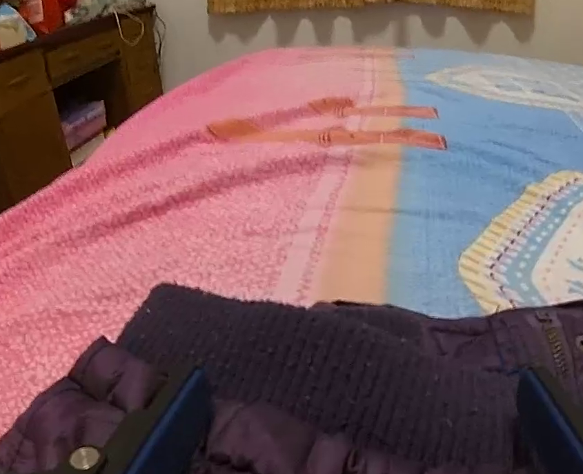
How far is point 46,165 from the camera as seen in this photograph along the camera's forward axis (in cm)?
129.0

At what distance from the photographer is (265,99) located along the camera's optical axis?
0.652 meters

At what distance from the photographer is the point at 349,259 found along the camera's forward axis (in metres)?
0.291

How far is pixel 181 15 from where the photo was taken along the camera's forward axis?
1840 mm

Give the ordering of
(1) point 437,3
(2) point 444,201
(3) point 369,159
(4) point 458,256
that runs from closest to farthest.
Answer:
(4) point 458,256 < (2) point 444,201 < (3) point 369,159 < (1) point 437,3

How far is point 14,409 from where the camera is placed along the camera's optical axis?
0.195 m

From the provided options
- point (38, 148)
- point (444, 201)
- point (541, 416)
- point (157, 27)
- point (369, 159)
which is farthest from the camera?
point (157, 27)

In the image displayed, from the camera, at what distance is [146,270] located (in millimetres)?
294

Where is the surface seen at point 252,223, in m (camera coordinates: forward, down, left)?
(0.339, -0.011, 0.031)

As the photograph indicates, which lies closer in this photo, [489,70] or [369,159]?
[369,159]

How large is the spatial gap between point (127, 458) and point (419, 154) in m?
0.421

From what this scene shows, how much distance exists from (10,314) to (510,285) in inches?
14.23

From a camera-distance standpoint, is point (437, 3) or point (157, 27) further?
point (157, 27)

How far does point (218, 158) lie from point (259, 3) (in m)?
1.595

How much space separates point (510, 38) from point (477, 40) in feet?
0.512

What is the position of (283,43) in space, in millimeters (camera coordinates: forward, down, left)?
(1850, -910, 61)

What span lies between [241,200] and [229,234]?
5.4 centimetres

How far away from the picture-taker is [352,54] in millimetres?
985

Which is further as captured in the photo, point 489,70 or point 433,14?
point 433,14

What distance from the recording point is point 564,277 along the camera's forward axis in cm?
25.1

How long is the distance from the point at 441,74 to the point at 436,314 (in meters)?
0.696

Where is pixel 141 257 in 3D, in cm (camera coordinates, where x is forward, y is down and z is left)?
(30.8, 1.4, 11.5)

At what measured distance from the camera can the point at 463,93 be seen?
65.3cm
